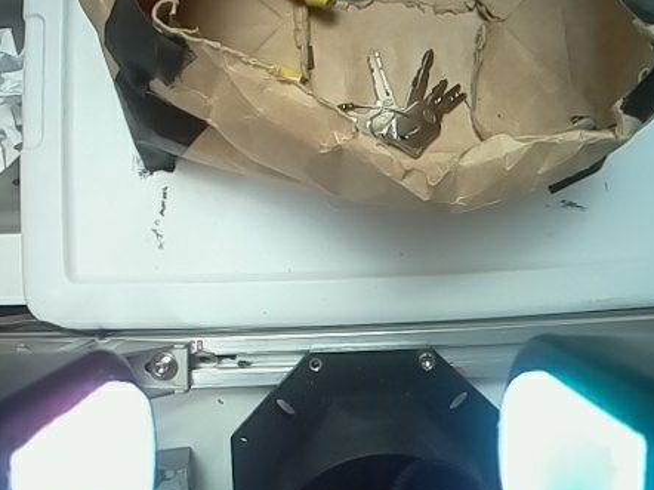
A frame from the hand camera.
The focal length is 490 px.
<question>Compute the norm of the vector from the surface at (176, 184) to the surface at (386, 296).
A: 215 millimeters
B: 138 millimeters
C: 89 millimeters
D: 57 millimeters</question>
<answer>B</answer>
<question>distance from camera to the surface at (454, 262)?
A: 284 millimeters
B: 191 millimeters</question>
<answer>A</answer>
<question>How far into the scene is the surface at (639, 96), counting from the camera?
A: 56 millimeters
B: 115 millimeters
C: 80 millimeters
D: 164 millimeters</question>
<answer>D</answer>
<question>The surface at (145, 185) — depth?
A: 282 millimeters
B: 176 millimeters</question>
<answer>A</answer>
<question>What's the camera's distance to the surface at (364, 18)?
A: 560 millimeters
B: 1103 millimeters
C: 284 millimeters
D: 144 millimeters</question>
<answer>C</answer>
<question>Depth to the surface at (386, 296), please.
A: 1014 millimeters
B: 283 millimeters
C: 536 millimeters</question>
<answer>B</answer>
